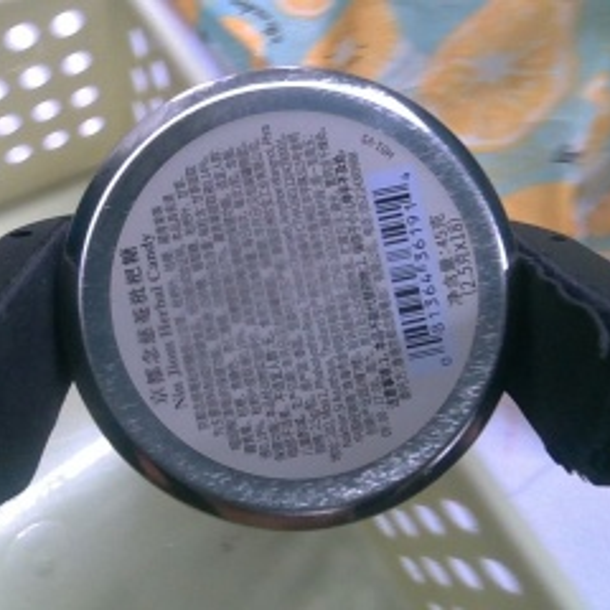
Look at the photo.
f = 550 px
For the gold-lidded tin seen at (285, 265), the width is 2.8 inches.
The distance separating the basket seen at (59, 69) and the gold-lidded tin seen at (285, 265) is roughly 5.6 inches.
The image puts the basket seen at (59, 69) at a depth of 7.3 inches.
In camera coordinates, the gold-lidded tin seen at (285, 265) has a depth of 3.5 inches.
